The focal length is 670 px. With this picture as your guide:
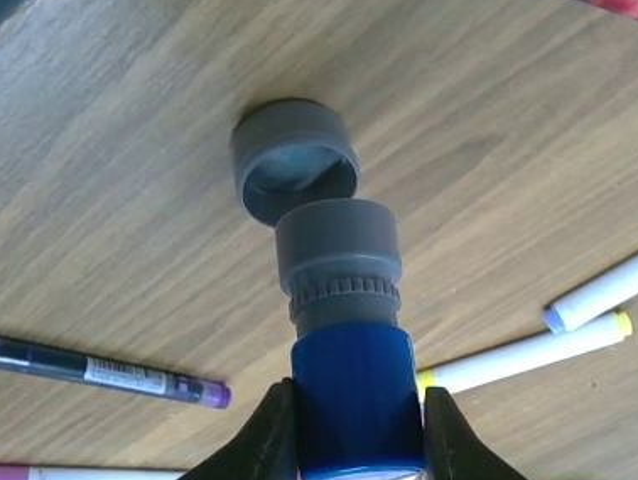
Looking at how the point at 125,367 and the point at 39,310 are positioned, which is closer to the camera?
the point at 39,310

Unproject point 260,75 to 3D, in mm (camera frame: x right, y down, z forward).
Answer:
(-14, -40, 169)

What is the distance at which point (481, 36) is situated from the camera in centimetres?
17.1

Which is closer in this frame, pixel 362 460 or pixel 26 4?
pixel 362 460

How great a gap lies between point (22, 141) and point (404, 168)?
10.1 centimetres

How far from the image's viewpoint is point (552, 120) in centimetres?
19.6

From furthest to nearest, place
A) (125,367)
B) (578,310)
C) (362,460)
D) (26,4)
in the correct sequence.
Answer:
(578,310), (125,367), (26,4), (362,460)

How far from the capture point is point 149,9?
153mm

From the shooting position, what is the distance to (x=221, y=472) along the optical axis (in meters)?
0.093

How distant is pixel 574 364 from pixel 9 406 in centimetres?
25.3

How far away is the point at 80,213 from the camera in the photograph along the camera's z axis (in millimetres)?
191

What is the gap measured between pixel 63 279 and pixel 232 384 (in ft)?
0.288

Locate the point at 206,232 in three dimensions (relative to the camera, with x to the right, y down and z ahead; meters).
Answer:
(-0.033, -0.002, 0.205)

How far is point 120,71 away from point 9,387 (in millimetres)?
138

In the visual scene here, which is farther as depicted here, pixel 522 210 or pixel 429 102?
pixel 522 210

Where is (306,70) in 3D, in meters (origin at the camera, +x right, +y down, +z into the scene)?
(-0.003, -0.042, 0.170)

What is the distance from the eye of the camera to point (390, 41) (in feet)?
0.551

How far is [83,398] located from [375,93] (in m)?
0.163

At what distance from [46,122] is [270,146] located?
0.175ft

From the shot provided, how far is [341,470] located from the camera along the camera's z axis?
12.6 cm

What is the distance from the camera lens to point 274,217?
183 mm

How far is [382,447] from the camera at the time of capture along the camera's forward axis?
0.126m

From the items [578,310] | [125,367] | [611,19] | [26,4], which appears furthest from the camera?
[578,310]
